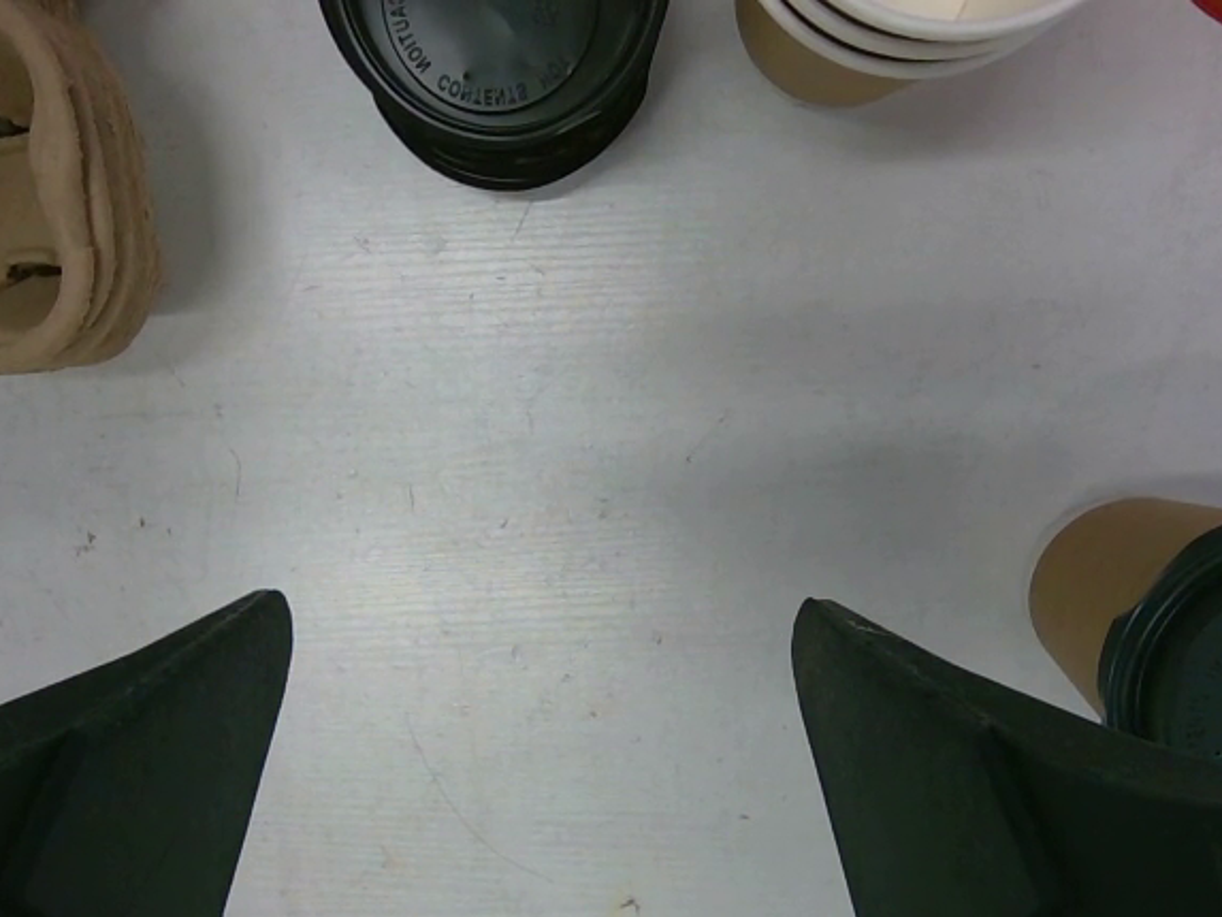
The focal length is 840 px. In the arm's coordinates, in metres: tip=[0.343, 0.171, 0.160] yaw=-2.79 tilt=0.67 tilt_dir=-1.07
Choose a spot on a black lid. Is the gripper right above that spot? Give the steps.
Black lid: at (504, 90)
Going straight down, the gripper lands at: (595, 473)
Offset right in the image ≈ -0.024 m
Offset up in the image ≈ 0.114 m
Image right, in the arm's axes = (cos(yaw), sin(yaw)) = (cos(-2.79), sin(-2.79)) = (-0.939, -0.344)
Image up, in the arm's axes = (-sin(yaw), cos(yaw)) = (0.344, -0.939)
Move = offset right × image right + offset up × image up = -0.024 × (-0.939, -0.344) + 0.114 × (0.344, -0.939) = (0.062, -0.099) m
New position = tip + move = (0.343, 0.171) + (0.062, -0.099) = (0.405, 0.072) m
Distance to move = √(0.062² + (-0.099)²) = 0.117 m
Lined up (within 0.02 m)? 0.117 ≥ 0.02, so no
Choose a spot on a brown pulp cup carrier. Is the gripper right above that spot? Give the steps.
Brown pulp cup carrier: at (15, 235)
Going straight down, the gripper lands at: (595, 473)
Offset right in the image ≈ -0.191 m
Offset up in the image ≈ 0.081 m
Image right, in the arm's axes = (cos(yaw), sin(yaw)) = (cos(-2.79), sin(-2.79)) = (-0.939, -0.344)
Image up, in the arm's axes = (-sin(yaw), cos(yaw)) = (0.344, -0.939)
Move = offset right × image right + offset up × image up = -0.191 × (-0.939, -0.344) + 0.081 × (0.344, -0.939) = (0.207, -0.010) m
New position = tip + move = (0.343, 0.171) + (0.207, -0.010) = (0.550, 0.161) m
Distance to move = √(0.207² + (-0.010)²) = 0.207 m
Lined up (within 0.02 m)? 0.207 ≥ 0.02, so no
